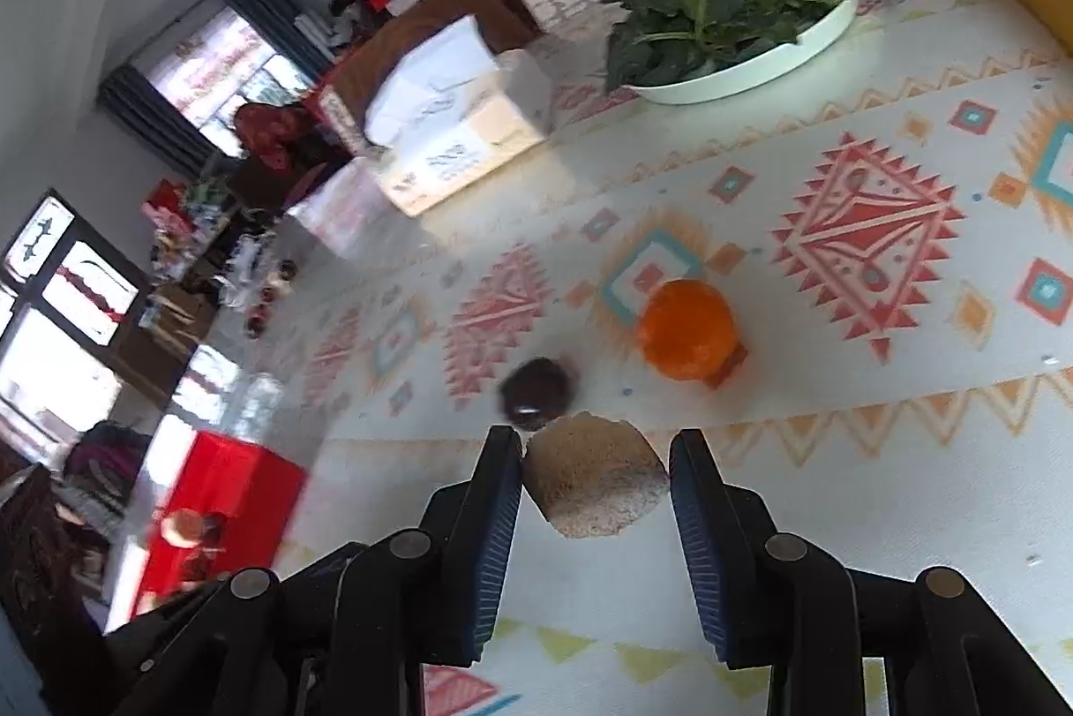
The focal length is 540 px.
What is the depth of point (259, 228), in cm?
334.1
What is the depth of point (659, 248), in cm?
23.6
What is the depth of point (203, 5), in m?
4.68
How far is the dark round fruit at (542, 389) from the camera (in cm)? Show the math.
Physical size ≈ 3.0 cm
Edges: (503, 415), (570, 372)
Size in pixels = √((570 - 503)² + (415 - 372)²) = 80 px
Depth = focal length × physical size / size in pixels = 540 × 3.0 / 80 = 20.2 cm
